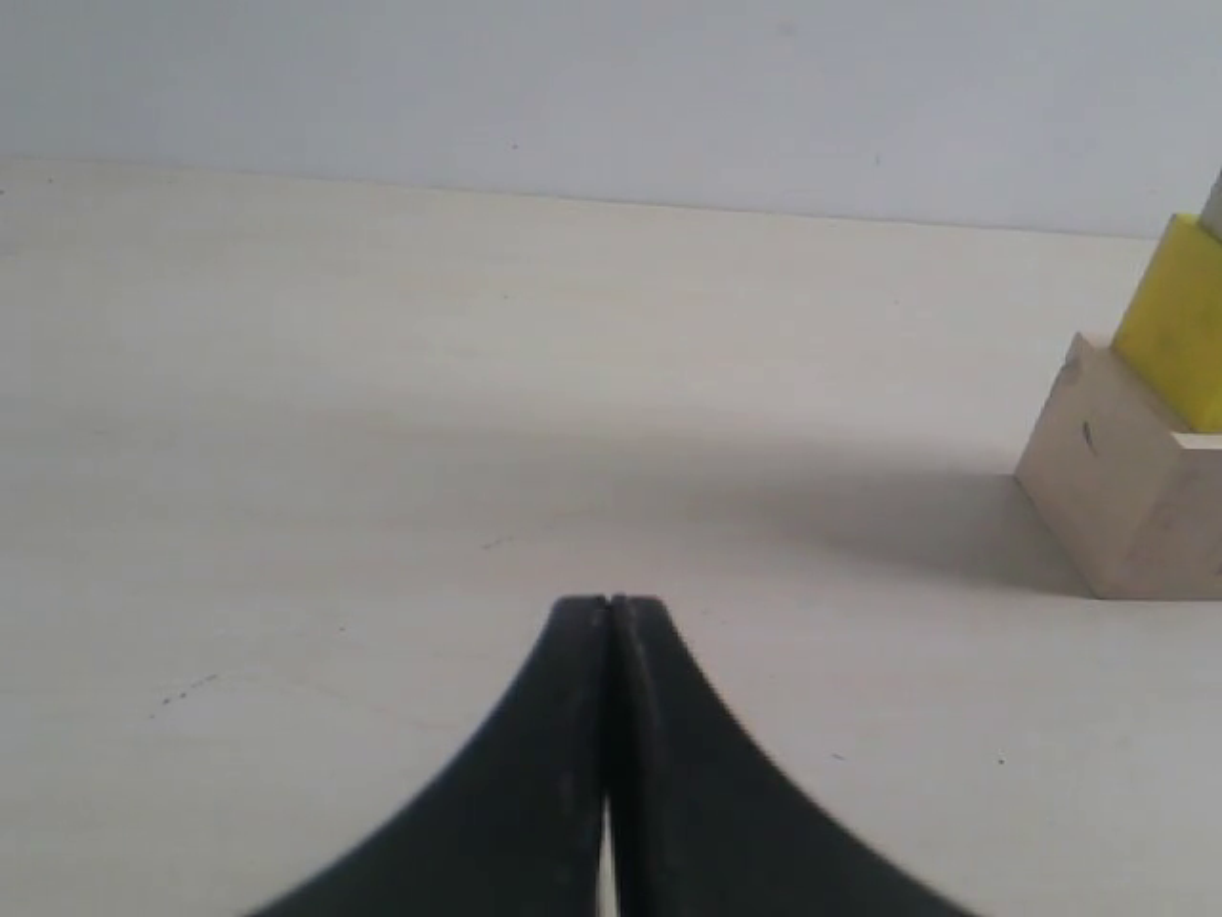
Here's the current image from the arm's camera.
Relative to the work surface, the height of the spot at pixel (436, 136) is 3.7 centimeters.
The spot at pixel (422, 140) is 3.3 centimeters above the work surface.
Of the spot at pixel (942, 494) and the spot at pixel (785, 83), the spot at pixel (785, 83) is higher.
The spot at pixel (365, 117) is 4.6 centimeters above the work surface.
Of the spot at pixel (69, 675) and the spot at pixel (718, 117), the spot at pixel (69, 675) is lower.
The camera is 26.4 centimeters above the work surface.
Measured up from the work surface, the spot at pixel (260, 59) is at 7.6 centimeters.
